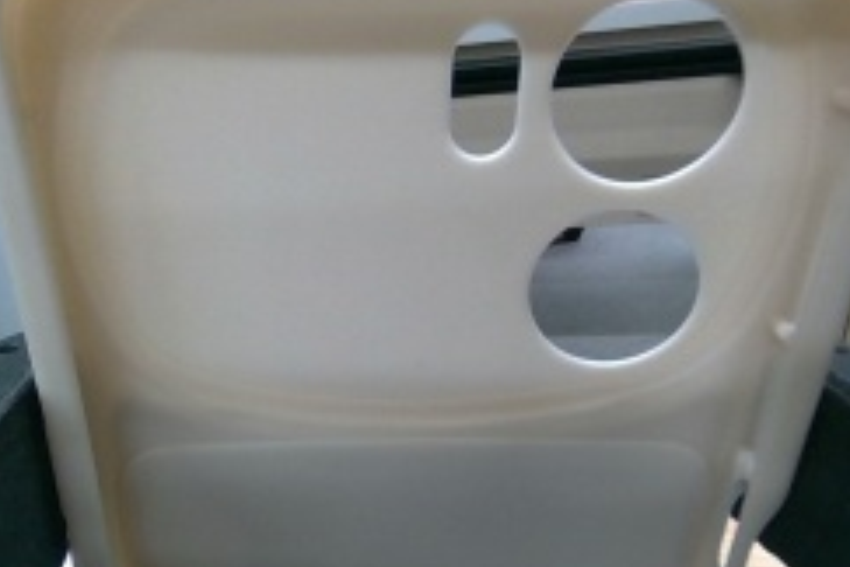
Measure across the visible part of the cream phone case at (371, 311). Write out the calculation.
Actual size ≈ 7.7 cm
Edge pixels: (22, 311), (844, 311)
Size in the image = 844 − 22 = 822 px
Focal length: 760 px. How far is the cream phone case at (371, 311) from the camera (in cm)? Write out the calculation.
Distance = focal length × actual size / size in the image = 760 × 7.7 / 822 = 7.1 cm
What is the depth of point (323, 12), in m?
0.06
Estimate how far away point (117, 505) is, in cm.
8.2
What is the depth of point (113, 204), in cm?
7.0
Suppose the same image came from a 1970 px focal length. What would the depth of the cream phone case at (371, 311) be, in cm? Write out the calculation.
Distance = focal length × actual size / size in the image = 1970 × 7.7 / 822 = 18.5 cm
